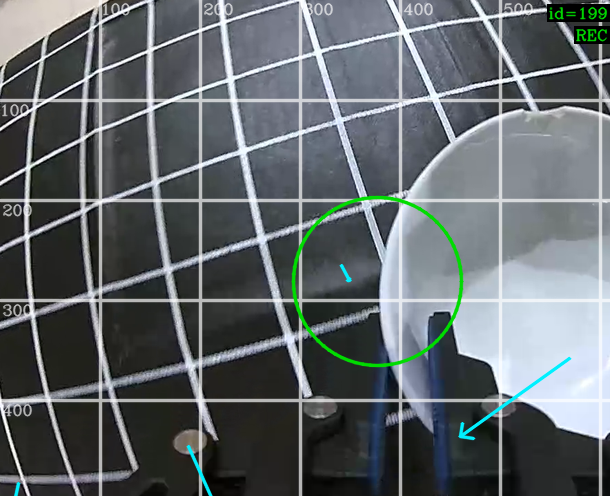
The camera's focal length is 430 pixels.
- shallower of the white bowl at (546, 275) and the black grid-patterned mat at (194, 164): white bowl
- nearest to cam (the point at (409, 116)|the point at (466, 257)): point at (466, 257)
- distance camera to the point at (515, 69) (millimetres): 195
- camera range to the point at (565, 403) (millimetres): 121
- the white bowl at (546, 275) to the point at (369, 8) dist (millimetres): 181
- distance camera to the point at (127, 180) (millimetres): 216
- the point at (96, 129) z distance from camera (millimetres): 229
